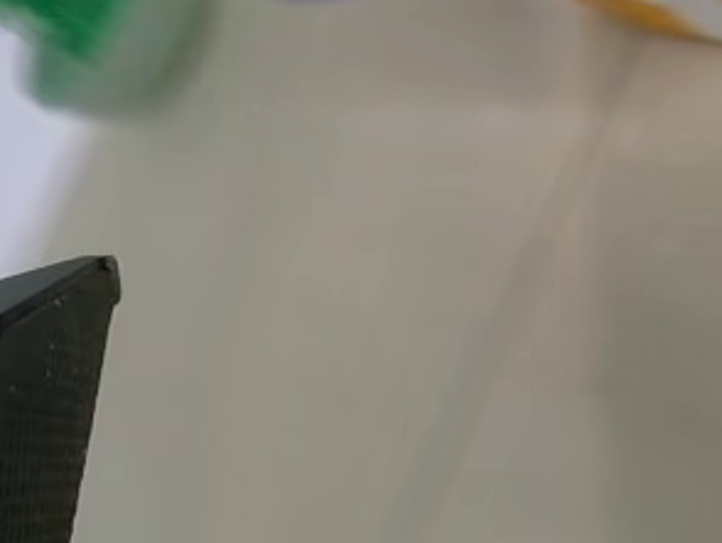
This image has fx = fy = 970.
**Question:** What's the z-distance of point (492, 281) from the camera? Give it in mm. Just the number.
**Answer:** 310

**Question:** What is the distance between the camera and point (472, 458)? Give it in mm. Just the number.
**Answer:** 293

**Question:** Which has the larger distance to the camera, point (570, 345) or point (13, 369)?
**Answer:** point (570, 345)

